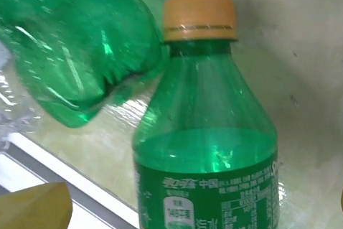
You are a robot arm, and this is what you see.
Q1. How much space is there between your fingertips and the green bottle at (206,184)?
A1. 0.003 meters.

